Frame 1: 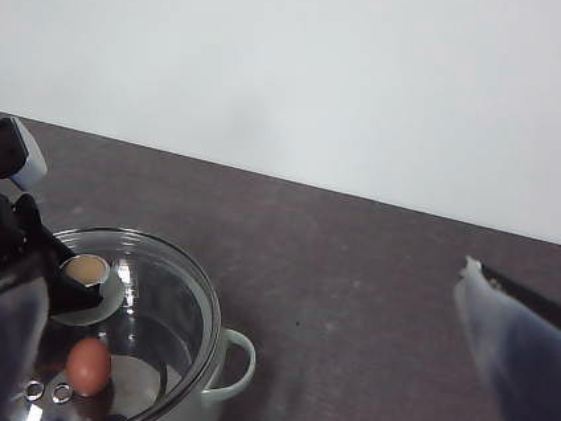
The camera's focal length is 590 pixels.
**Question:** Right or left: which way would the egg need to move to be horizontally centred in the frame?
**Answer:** right

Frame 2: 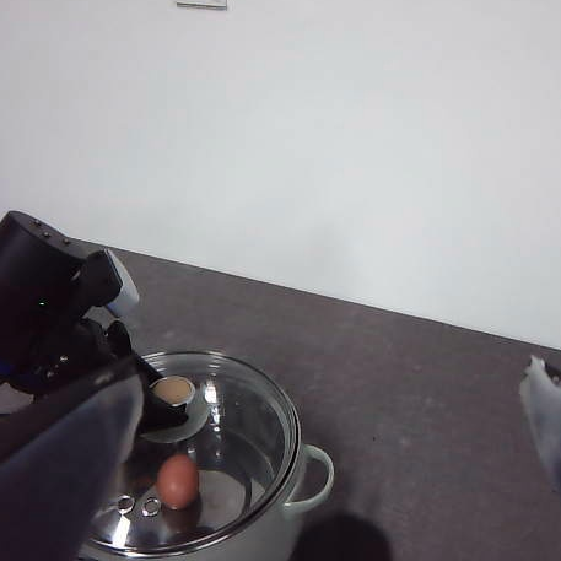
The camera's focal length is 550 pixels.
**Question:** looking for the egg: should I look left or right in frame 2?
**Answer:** left

